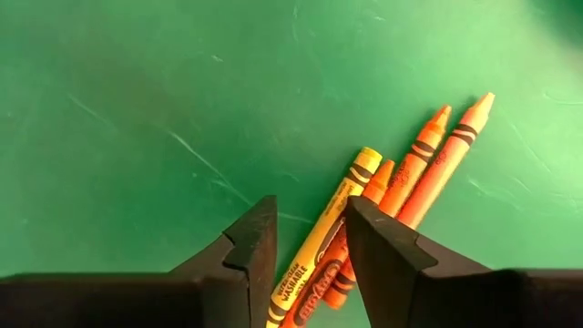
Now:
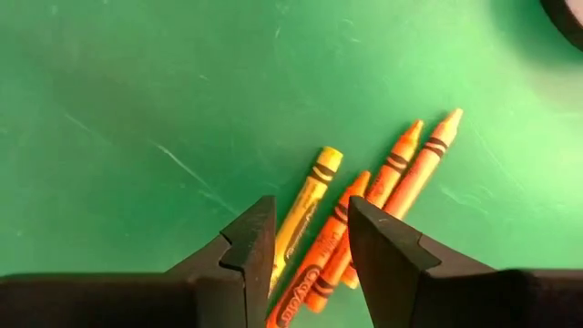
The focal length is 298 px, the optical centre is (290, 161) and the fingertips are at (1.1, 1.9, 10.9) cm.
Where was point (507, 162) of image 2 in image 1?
[542, 152]
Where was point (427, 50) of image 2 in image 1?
[456, 30]
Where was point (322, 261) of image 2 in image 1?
[342, 255]
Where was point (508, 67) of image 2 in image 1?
[545, 48]
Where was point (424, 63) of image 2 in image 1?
[453, 44]
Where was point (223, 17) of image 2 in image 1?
out of view
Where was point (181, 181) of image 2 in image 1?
[193, 171]
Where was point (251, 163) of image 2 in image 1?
[266, 150]
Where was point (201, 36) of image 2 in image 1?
[215, 17]
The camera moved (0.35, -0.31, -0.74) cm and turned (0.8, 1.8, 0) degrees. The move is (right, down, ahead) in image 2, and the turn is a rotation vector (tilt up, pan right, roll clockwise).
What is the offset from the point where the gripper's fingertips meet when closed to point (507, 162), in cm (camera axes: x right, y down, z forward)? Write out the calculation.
In image 1: (542, 152)
Lens distortion: small
With the camera's turn undone = (542, 152) rotated by (-0.8, -1.8, 0) degrees = (526, 156)
Disparity in x = 526 - 507 = 19 px
Pixels from centre = 526 - 290 = 236 px
Depth = (focal length * move right - pixels from centre * move ahead) / disparity = (298 * 0.35 - 236 * (-0.74)) / 19 = (104.3 - (-174.64)) / 19 = 278.94 / 19 = 14.7 cm
Right of the camera ≈ 10.9 cm
Down from the camera ≈ 0.1 cm
From the fingertips = (right, down, depth) - fingertips = (10.9, 0.1, 14.7) - (1.1, 1.9, 10.9) = (9.8, -1.8, 3.8) cm
If I closed now, would that point be between the fingertips? no
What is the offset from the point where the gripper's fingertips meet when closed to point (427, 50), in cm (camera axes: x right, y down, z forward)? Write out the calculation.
In image 1: (456, 30)
Lens distortion: small
With the camera's turn undone = (456, 30) rotated by (-0.8, -1.8, 0) degrees = (443, 37)
Disparity in x = 443 - 427 = 16 px
Pixels from centre = 443 - 290 = 153 px
Depth = (focal length * move right - pixels from centre * move ahead) / disparity = (298 * 0.35 - 153 * (-0.74)) / 16 = (104.3 - (-113.22)) / 16 = 217.52 / 16 = 13.6 cm
Right of the camera ≈ 6.4 cm
Down from the camera ≈ -5.1 cm
From the fingertips = (right, down, depth) - fingertips = (6.4, -5.1, 13.6) - (1.1, 1.9, 10.9) = (5.3, -7.0, 2.7) cm
If I closed now, would that point be between the fingertips? no
